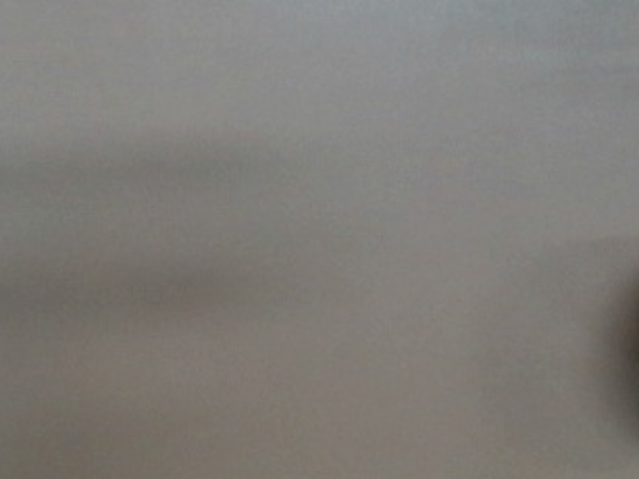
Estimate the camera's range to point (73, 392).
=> 26.5 in
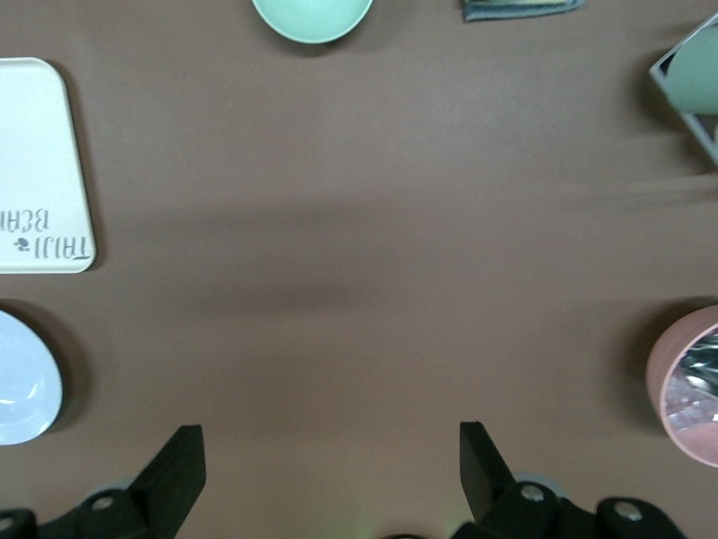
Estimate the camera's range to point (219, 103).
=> 20.5 in
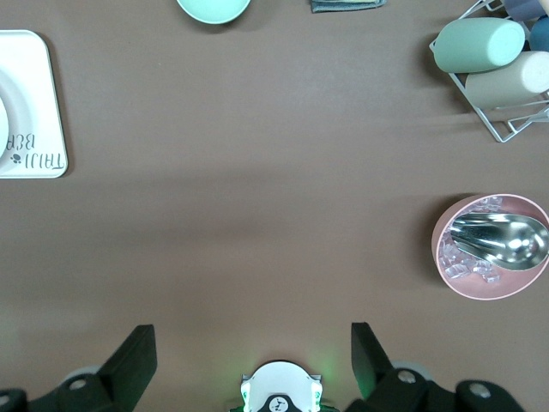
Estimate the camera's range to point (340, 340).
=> 28.8 in
